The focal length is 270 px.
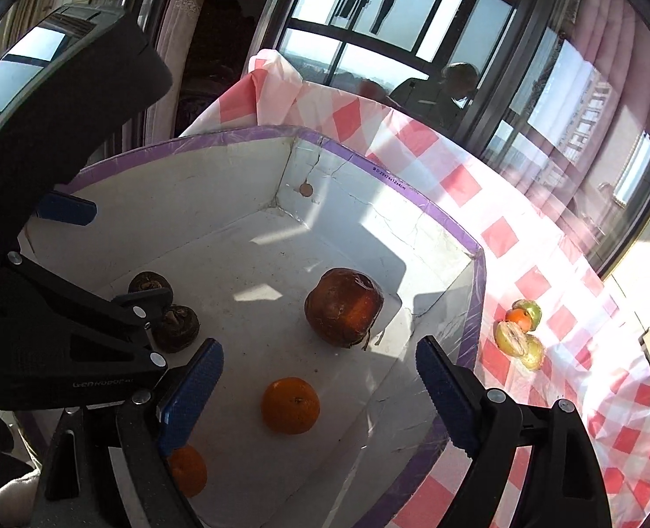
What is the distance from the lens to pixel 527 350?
292 mm

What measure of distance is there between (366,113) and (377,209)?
0.20m

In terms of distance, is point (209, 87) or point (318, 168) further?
point (209, 87)

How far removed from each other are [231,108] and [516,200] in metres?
0.43

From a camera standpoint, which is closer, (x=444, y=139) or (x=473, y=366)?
(x=473, y=366)

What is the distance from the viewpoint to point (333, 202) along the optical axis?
31.1cm

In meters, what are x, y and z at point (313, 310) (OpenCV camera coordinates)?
(-0.009, 0.037, 0.213)

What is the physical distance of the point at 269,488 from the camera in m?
0.13

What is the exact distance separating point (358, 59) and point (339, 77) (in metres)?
0.07

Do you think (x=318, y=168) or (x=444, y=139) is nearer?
(x=318, y=168)

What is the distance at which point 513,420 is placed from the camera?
54mm

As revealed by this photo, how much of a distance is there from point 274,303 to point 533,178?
72.6cm

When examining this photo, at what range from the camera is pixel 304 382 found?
17.6 centimetres

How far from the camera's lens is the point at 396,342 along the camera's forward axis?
26.1cm

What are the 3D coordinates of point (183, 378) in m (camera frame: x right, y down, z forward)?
(-0.047, 0.038, 0.075)

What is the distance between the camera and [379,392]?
0.681 ft

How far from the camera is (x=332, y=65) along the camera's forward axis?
0.53 meters
